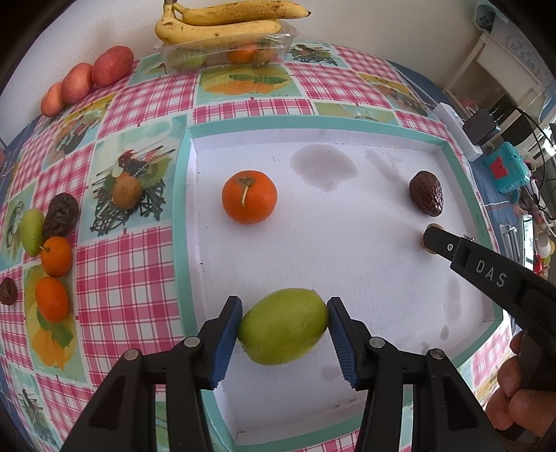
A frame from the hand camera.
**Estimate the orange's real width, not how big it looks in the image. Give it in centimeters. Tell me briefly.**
Around 3.6 cm, I'd say.

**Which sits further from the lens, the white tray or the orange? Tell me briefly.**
Farther: the white tray

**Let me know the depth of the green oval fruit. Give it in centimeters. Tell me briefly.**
Around 9.5 cm.

